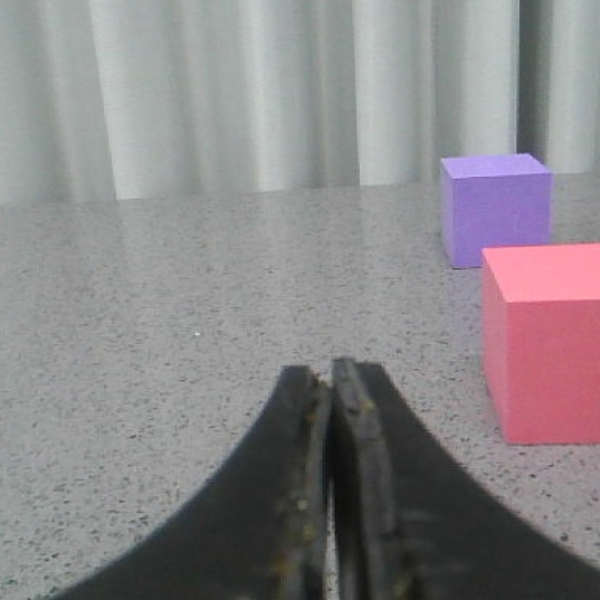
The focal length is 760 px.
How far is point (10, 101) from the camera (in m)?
0.709
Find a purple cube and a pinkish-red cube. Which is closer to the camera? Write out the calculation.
Purple cube: at (493, 194), depth ≈ 47.0 cm
Pinkish-red cube: at (577, 315), depth ≈ 27.7 cm
Depths: 27.7 < 47.0
Closer: pinkish-red cube
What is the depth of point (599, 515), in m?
0.255
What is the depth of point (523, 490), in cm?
26.9
